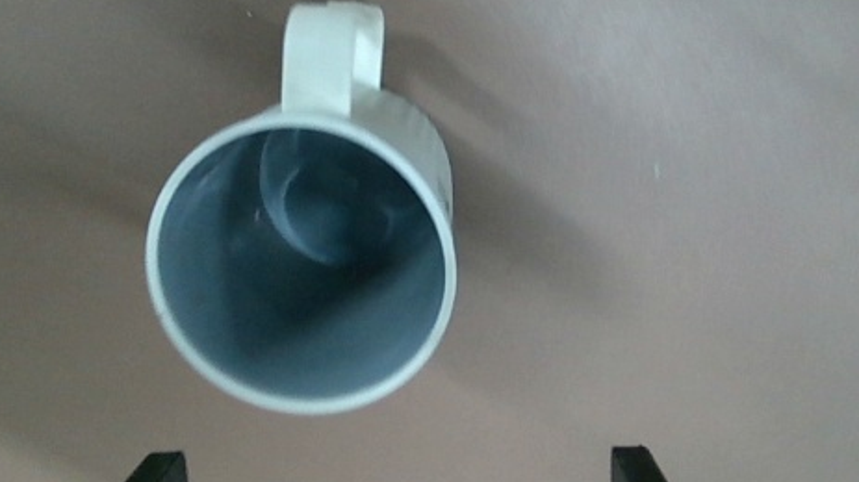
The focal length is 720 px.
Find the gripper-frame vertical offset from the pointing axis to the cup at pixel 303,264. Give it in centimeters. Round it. up by 2 cm
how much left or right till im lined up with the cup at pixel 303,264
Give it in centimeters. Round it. left by 4 cm
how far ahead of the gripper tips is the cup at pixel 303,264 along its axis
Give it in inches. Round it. 4 in
